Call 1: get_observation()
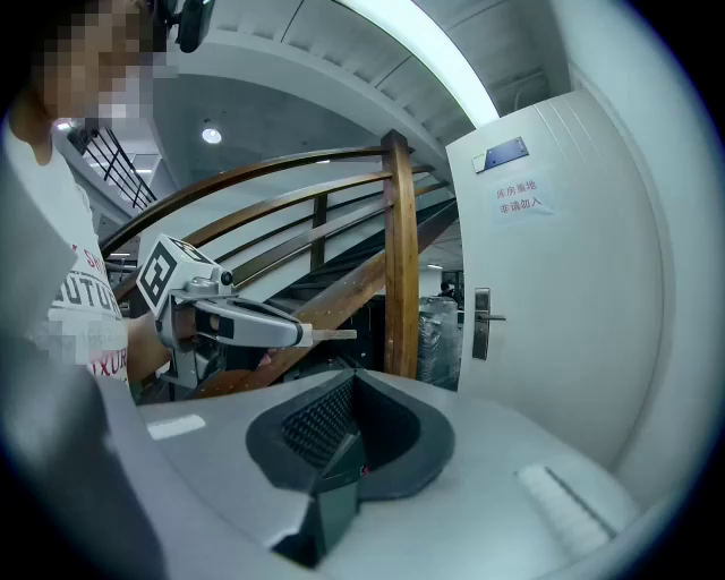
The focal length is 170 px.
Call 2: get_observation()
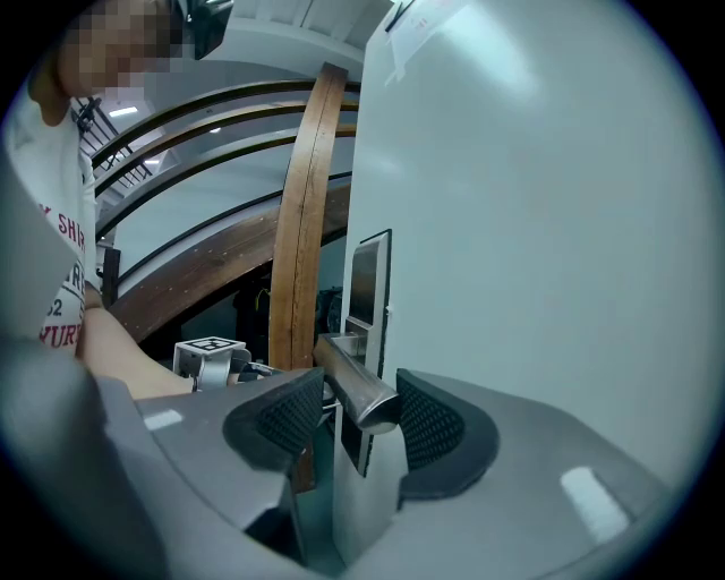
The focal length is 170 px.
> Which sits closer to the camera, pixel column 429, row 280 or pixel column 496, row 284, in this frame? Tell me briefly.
Pixel column 496, row 284, I think.
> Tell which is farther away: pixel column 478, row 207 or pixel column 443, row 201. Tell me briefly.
Pixel column 443, row 201 is the more distant one.
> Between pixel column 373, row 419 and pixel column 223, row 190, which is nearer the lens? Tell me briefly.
Pretty sure it's pixel column 373, row 419.
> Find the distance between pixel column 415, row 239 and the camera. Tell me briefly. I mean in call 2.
14.6 centimeters, roughly.
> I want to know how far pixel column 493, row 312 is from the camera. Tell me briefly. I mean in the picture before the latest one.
Roughly 67.9 centimeters.
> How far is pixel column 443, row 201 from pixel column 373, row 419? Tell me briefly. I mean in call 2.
About 15.4 centimeters, straight-line.
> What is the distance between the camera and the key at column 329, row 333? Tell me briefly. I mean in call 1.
Looks like 16.9 centimeters.
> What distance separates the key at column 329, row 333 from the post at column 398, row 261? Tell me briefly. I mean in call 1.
About 92.9 centimeters apart.
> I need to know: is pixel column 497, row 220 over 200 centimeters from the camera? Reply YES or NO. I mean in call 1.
NO
